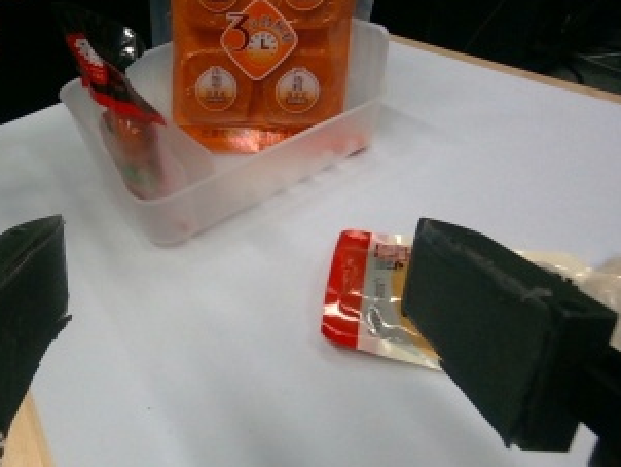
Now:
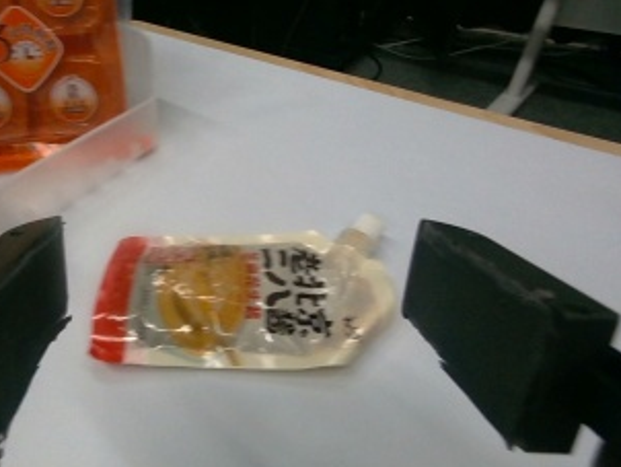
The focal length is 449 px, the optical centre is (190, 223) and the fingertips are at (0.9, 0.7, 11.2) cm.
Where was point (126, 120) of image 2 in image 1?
[350, 117]
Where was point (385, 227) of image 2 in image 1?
out of view
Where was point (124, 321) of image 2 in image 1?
[356, 309]
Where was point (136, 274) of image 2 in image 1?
[367, 267]
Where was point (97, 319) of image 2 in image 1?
[329, 304]
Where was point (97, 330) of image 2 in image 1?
[329, 313]
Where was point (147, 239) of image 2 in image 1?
[372, 234]
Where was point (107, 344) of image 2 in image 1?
[339, 328]
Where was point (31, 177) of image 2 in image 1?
[261, 162]
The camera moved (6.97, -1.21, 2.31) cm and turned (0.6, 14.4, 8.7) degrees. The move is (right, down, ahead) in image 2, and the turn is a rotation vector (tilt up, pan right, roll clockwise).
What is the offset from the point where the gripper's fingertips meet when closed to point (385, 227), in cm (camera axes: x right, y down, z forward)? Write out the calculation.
In image 1: out of view, so can't triangulate
Estimated depth ≈ 28.9 cm
Right of the camera ≈ 12.7 cm
Down from the camera ≈ 0.2 cm
Offset = (right, down, depth) - fingertips = (12.7, 0.2, 28.9) - (0.9, 0.7, 11.2) = (11.8, -0.5, 17.7) cm
Would the fingertips close on that exact spot? no
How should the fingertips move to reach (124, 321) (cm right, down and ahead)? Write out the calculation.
In image 1: (356, 309)
Lens distortion: small
Corrected for the turn = (356, 309) rotated by (-0.6, -14.4, -8.7) degrees = (247, 292)
Shift in x = 247 - 124 = 123 px
Pixels from centre = 247 - 190 = 57 px
Depth = (focal length * move right - pixels from centre * move ahead) / shift = (449 * 6.97 - 57 * 2.31) / 123 = (3129.53 - 131.67) / 123 = 2997.86 / 123 = 24.4 cm
Right of the camera = (x - centre x) * depth / focal length = (124 - 190) * 24.4 / 449 = -3.6 cm
Down from the camera = (y - centre y) * depth / focal length = (321 - 223) * 24.4 / 449 = 5.3 cm
Offset = (right, down, depth) - fingertips = (-3.6, 5.3, 24.4) - (0.9, 0.7, 11.2) = (-4.5, 4.6, 13.2) cm
Would the fingertips close on that exact spot? no
